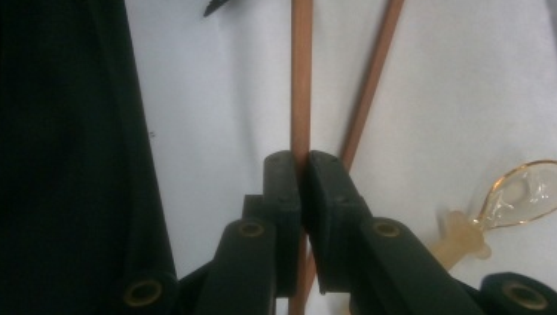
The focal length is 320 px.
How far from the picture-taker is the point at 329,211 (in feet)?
0.24

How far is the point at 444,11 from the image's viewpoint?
0.17m

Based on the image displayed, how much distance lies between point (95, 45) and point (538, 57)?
258mm

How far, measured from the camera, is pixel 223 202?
163 mm

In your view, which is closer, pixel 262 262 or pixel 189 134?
pixel 262 262

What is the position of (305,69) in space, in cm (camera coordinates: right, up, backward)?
(0.7, 2.4, -8.7)

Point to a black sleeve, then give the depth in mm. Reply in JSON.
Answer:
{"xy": [48, 141], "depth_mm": 184}

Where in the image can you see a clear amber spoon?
(522, 195)

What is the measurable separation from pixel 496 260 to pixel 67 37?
0.28 metres

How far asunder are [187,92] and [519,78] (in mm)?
174

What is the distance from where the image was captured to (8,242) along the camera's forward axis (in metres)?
0.18

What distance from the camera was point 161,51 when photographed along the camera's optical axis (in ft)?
0.54

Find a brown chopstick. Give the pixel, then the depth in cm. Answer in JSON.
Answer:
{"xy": [299, 66], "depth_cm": 8.7}

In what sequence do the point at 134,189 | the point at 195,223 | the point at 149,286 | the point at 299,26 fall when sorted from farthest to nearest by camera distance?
the point at 134,189 → the point at 195,223 → the point at 299,26 → the point at 149,286

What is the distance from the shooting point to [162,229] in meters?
0.17

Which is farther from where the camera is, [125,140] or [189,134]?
[125,140]

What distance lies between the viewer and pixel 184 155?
0.16 m

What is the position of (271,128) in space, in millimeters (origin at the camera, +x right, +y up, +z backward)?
(-4, 15, -165)

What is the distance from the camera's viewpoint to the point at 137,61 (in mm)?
162

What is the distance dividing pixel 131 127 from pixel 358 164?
13.5 cm
